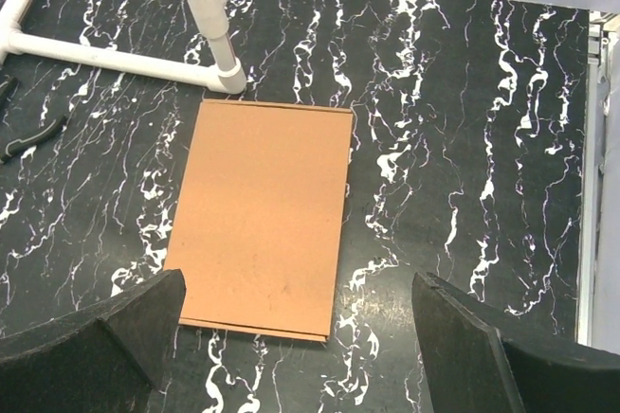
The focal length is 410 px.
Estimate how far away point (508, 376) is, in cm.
7.7
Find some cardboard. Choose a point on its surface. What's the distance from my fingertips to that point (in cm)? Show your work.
Where the fingertips would meet: pixel (294, 280), depth: about 14.9 cm
Cardboard: pixel (255, 236), depth: about 43.8 cm
Forward = object depth - fingertip depth = 43.8 - 14.9 = 28.9 cm
Right of the fingertips: about -5.7 cm
Down from the fingertips: about -1.3 cm
Distance = sqrt(forward^2 + right^2 + down^2) = sqrt(28.9^2 + (-5.7)^2 + (-1.3)^2) = 29.5 cm
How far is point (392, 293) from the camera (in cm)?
47.4
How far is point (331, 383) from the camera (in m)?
0.450
